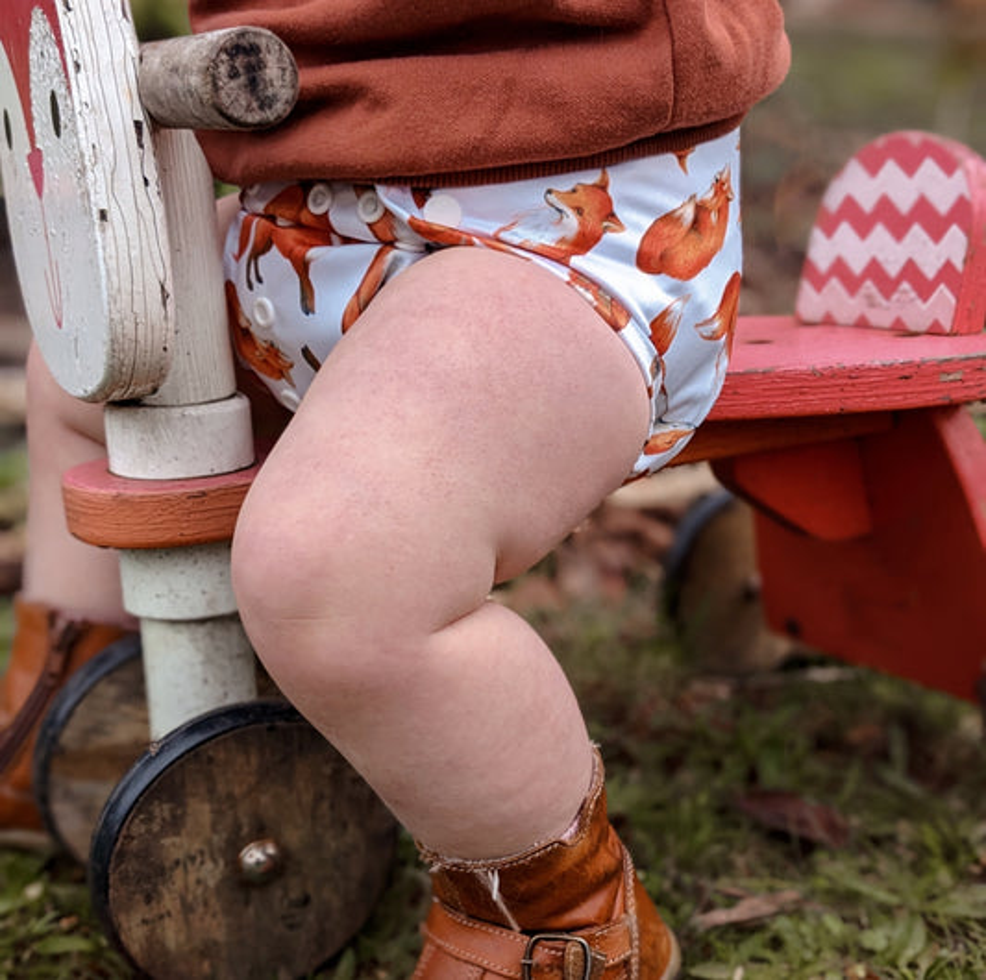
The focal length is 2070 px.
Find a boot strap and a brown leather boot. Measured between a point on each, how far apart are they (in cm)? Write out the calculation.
Boot strap: pixel (529, 947), depth ≈ 79.6 cm
Brown leather boot: pixel (548, 912), depth ≈ 79.5 cm
Offset in the image plane ≈ 1.5 cm
Depth offset = 79.6 − 79.5 = 0.1 cm
Total distance = √(offset in the image plane² + depth offset²) = √(1.5² + 0.1²) = 1.5 cm
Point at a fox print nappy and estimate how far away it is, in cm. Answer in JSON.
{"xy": [544, 222], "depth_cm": 77.9}
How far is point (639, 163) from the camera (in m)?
0.791
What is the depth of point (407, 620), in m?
0.729
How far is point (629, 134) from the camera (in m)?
0.770
